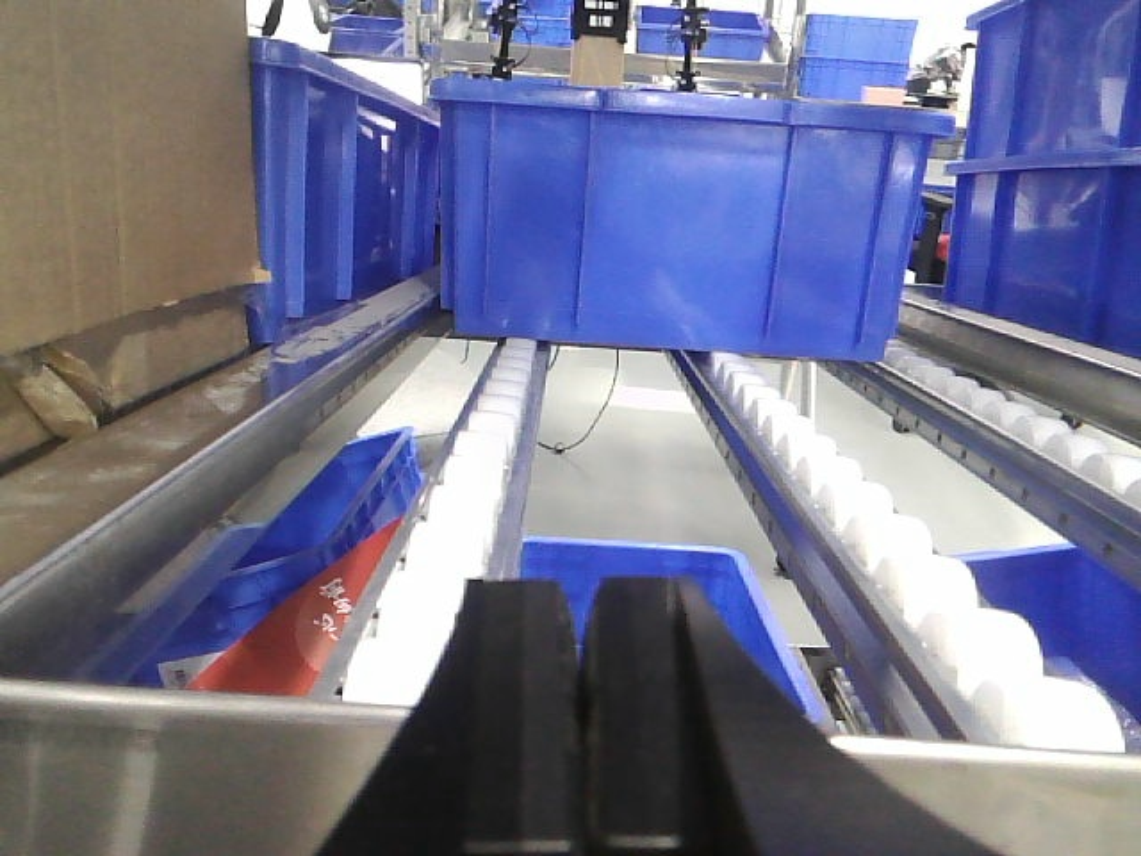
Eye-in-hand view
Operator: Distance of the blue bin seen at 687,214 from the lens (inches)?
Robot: 24 in
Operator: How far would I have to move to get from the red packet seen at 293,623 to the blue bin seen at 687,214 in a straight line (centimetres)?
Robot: 50 cm
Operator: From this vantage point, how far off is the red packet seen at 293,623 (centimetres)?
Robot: 80 cm
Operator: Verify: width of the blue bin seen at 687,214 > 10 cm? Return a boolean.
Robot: true
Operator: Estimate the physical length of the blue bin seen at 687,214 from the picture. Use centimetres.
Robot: 33 cm
